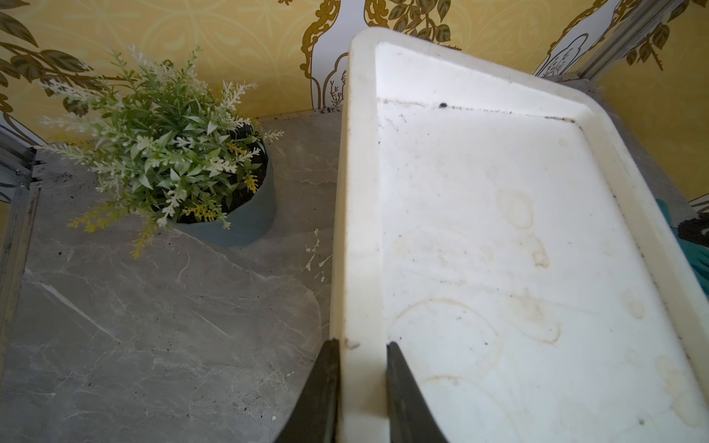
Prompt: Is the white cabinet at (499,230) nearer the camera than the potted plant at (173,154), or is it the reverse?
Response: That would be the white cabinet.

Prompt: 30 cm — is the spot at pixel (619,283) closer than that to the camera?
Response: Yep.

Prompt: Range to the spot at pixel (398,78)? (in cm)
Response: It's roughly 15.2 cm from the lens.

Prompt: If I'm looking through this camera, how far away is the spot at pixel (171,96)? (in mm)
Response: 194 mm, roughly.

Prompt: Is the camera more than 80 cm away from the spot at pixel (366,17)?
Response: Nope.

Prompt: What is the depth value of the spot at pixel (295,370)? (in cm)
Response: It's roughly 30.1 cm from the lens.

